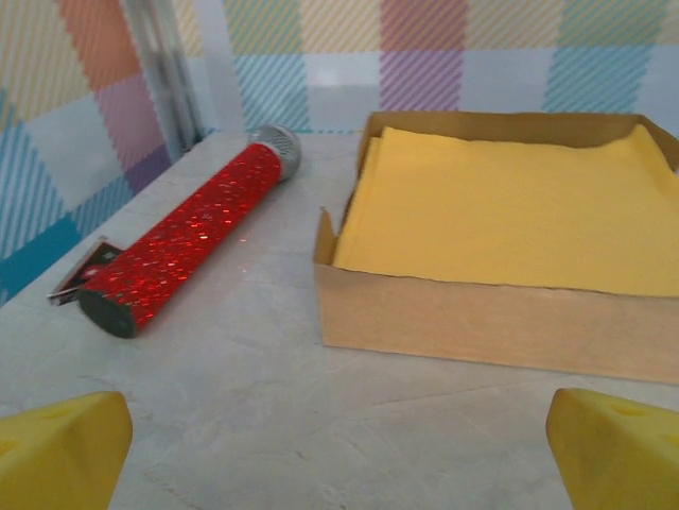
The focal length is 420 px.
Relative to the camera, point (62, 98) sits at a depth of 381 mm.
The estimated distance from point (609, 260) to the tube seen at (186, 239) is 247 mm.
In camera coordinates, point (445, 70) has a depth of 448 mm.
Compared with point (609, 260), the tube seen at (186, 239) is farther from the lens by 41 mm.
Relative to the camera, point (264, 419) sits at a depth of 194 mm.
Of point (489, 453) and point (107, 140), the shallower in depth is point (489, 453).
Measured in 3D, the distance from point (445, 70) to point (107, 140) is 370 mm.
